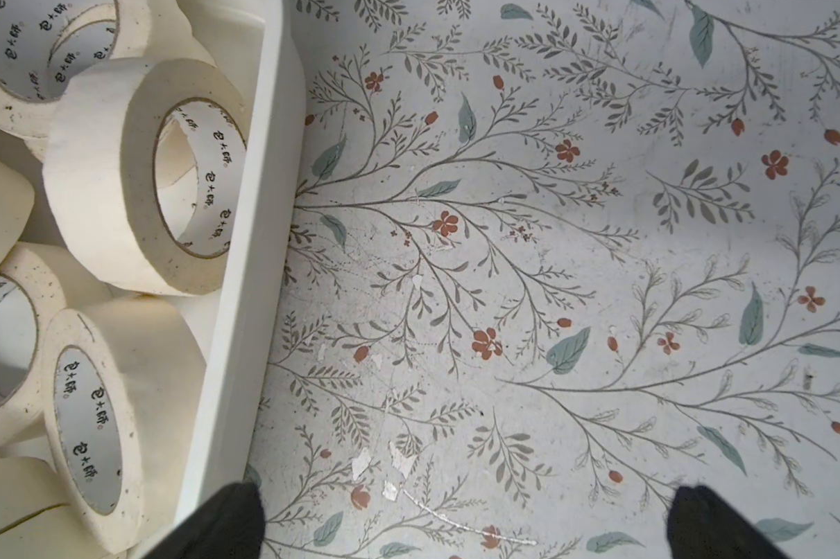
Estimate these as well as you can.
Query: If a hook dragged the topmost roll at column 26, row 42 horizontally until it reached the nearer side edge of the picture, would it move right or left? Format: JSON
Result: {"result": "left"}
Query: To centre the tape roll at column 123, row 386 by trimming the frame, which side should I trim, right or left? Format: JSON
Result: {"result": "right"}
